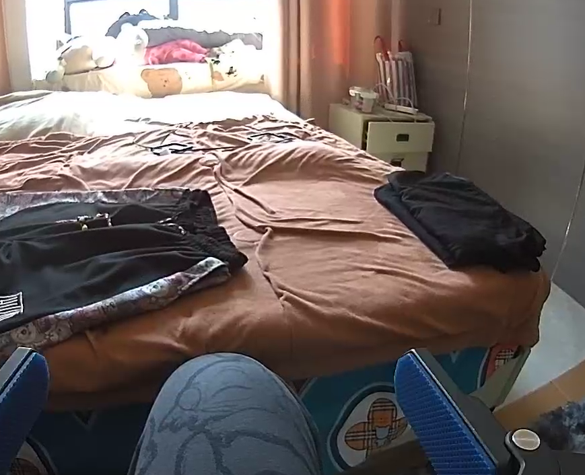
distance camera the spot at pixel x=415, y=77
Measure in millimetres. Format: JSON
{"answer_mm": 2045}
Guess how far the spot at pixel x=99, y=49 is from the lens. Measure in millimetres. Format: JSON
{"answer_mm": 1819}
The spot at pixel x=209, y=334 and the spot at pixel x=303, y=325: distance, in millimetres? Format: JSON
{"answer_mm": 103}
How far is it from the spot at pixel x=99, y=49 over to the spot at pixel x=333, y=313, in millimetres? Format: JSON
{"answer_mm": 1947}
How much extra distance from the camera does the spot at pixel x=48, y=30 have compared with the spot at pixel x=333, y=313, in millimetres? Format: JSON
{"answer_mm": 1271}
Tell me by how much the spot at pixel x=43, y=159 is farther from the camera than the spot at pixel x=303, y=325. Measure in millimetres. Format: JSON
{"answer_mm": 485}
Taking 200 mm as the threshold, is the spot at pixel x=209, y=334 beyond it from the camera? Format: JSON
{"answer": true}
